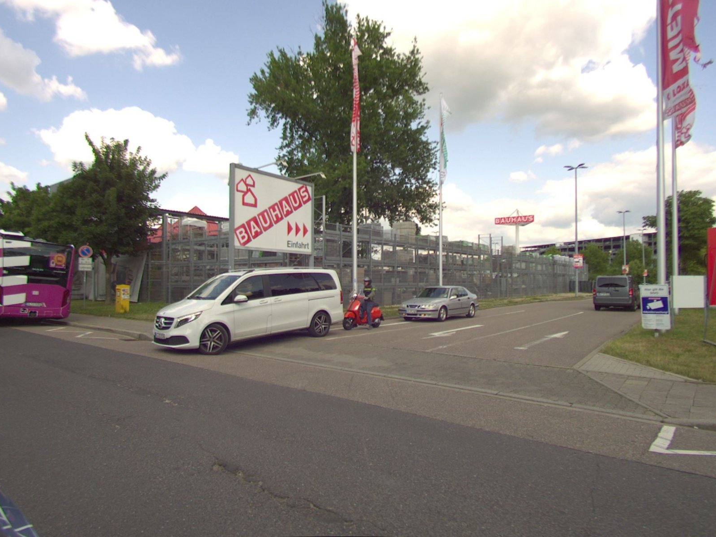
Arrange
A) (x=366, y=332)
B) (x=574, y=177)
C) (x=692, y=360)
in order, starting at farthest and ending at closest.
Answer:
(x=574, y=177), (x=366, y=332), (x=692, y=360)

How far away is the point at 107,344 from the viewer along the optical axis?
11.2 metres

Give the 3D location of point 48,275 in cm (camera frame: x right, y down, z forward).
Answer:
(-1151, 27, 1615)

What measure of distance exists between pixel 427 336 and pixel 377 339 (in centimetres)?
164

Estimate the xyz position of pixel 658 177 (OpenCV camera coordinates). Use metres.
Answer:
(8.15, -2.39, 12.42)

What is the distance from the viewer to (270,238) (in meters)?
16.9

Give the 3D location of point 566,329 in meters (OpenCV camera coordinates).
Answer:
(6.75, 1.92, 14.77)

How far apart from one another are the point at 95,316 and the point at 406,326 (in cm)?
1430

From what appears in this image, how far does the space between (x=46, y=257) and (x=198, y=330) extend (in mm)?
12918

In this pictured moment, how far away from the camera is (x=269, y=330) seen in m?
11.0

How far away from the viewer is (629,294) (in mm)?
22842

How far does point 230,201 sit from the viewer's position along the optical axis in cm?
1543

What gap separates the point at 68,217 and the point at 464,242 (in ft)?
86.8

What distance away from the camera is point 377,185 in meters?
32.6

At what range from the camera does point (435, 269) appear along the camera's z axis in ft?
101

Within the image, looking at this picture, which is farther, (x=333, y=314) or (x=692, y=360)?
(x=333, y=314)

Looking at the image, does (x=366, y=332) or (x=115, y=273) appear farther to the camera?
(x=115, y=273)

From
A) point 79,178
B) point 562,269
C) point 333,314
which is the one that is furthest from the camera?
point 562,269

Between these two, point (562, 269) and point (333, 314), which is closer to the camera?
point (333, 314)

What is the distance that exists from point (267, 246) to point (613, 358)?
1175cm

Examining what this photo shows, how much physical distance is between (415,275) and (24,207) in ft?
90.3

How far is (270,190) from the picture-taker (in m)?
16.9

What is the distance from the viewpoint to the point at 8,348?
994cm
